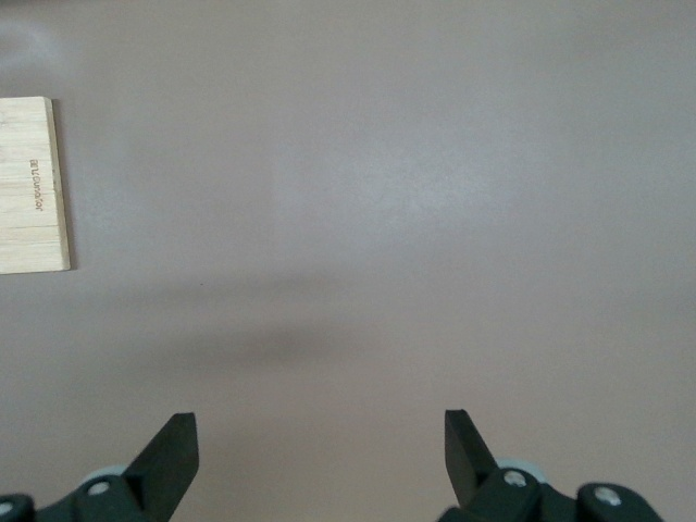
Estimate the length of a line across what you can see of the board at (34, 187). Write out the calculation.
True size ≈ 23.5 cm
Edge pixels: (34, 97), (34, 271)
Size in the image = 271 - 97 = 174 px
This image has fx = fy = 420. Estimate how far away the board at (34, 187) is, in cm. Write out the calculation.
Depth = focal length * true size / size in the image = 420 * 23.5 / 174 = 56.7 cm
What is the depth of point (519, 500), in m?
0.10
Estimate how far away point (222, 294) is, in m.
0.60
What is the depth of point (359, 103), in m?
0.57
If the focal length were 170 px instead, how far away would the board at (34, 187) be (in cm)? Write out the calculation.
Depth = focal length * true size / size in the image = 170 * 23.5 / 174 = 23.0 cm
